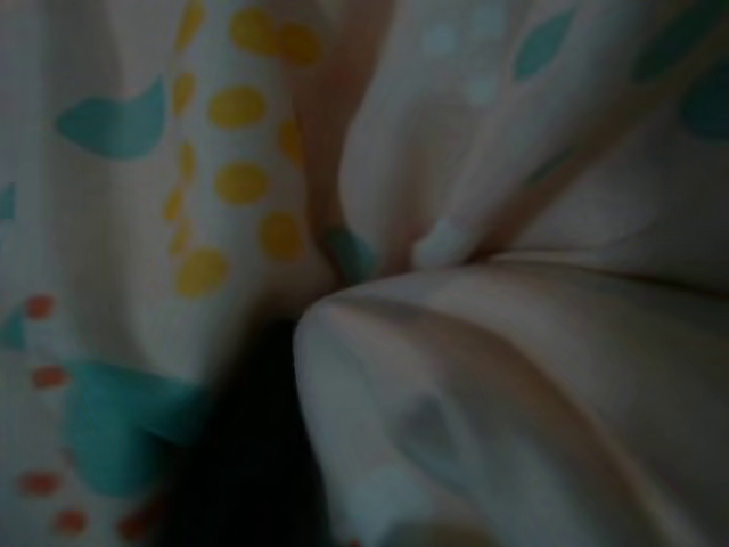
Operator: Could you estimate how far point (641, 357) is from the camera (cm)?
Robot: 9 cm
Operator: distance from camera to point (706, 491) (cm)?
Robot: 8 cm
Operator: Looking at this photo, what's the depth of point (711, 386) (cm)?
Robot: 9 cm
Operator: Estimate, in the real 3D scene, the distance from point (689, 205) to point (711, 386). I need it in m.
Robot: 0.03 m
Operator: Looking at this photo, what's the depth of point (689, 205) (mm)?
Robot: 90 mm
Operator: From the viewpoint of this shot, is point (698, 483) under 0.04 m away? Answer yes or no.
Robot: no
